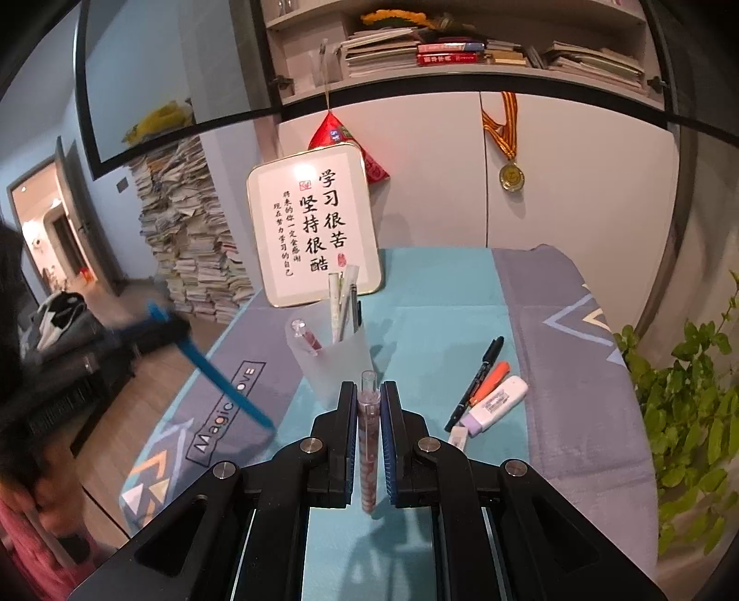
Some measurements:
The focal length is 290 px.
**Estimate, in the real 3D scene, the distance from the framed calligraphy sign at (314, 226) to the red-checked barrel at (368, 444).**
About 14.4 in

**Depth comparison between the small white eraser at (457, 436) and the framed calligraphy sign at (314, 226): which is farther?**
The framed calligraphy sign

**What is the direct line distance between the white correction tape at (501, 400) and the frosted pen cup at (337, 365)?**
About 6.2 in

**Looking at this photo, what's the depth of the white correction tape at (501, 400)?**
About 9.4 in

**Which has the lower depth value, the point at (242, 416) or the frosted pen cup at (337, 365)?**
The frosted pen cup at (337, 365)

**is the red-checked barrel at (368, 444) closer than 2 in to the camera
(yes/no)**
No

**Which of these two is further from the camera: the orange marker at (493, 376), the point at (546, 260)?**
The point at (546, 260)

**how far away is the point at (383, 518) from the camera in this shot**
About 7.4 in

